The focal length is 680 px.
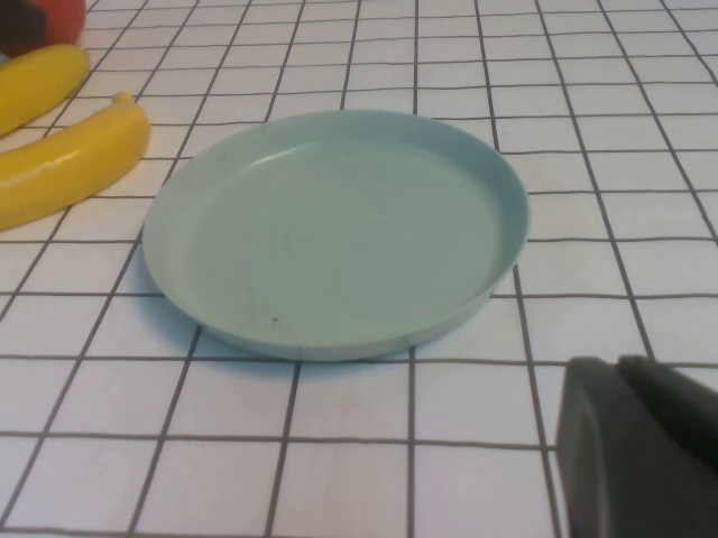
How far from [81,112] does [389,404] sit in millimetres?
347

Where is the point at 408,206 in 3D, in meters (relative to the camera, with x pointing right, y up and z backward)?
(0.029, 0.043, -0.382)

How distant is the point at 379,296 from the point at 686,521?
0.858 feet

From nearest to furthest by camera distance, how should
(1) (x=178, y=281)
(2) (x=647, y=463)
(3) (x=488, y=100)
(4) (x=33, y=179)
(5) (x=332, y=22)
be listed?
(2) (x=647, y=463), (1) (x=178, y=281), (4) (x=33, y=179), (3) (x=488, y=100), (5) (x=332, y=22)

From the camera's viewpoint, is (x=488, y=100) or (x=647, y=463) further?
(x=488, y=100)

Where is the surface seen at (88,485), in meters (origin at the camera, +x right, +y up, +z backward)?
(-0.106, -0.080, -0.270)

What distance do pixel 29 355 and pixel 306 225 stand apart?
0.15m

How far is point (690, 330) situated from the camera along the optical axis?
1.007ft

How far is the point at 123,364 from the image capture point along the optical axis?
31.5cm

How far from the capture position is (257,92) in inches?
19.93

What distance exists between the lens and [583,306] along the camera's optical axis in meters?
0.32

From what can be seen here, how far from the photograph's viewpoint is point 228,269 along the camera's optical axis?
0.35m

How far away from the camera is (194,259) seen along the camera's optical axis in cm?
36.1

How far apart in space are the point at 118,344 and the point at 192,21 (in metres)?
0.40

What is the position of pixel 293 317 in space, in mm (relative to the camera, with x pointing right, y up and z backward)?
(-30, -16, -325)

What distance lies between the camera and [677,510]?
0.07 metres

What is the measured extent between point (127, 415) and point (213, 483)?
0.182 feet

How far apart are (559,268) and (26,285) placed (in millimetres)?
276

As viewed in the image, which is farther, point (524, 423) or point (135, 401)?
point (135, 401)

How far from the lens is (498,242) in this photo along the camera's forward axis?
35.3 cm

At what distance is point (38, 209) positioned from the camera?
391mm

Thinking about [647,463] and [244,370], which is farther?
[244,370]

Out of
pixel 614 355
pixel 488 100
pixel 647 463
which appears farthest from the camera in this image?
pixel 488 100
